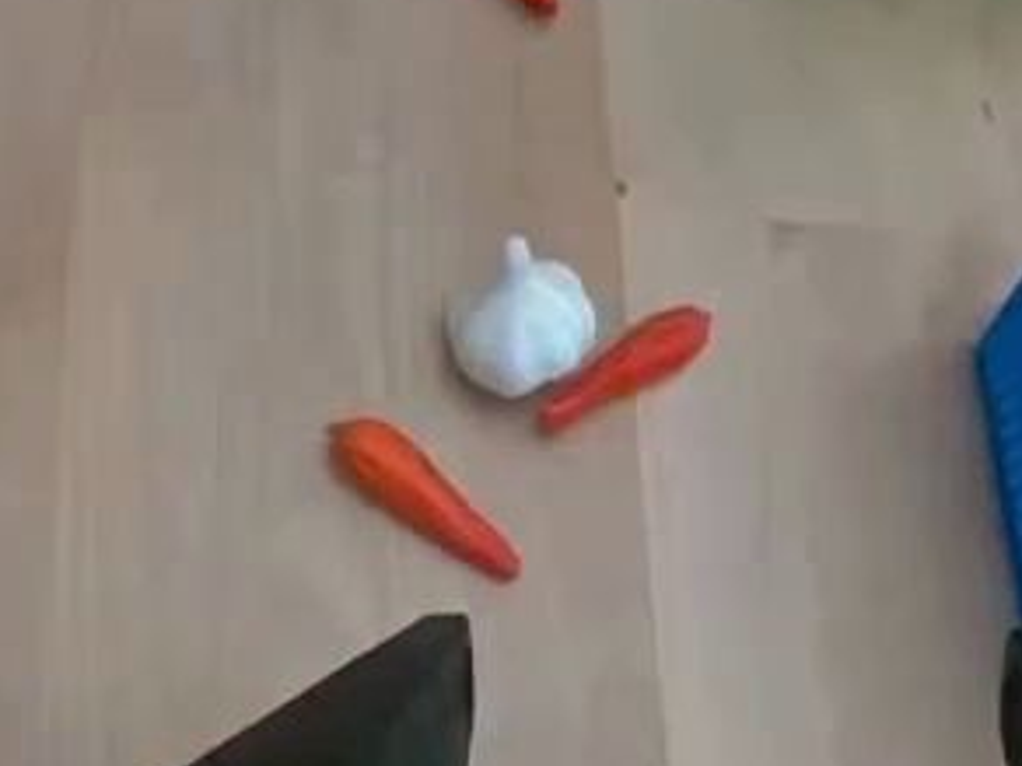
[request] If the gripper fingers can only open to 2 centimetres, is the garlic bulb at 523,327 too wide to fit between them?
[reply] Yes
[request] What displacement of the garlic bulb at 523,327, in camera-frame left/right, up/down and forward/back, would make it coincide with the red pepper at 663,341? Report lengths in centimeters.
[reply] 3.4 to the right, then 0.0 down, then 2.8 forward
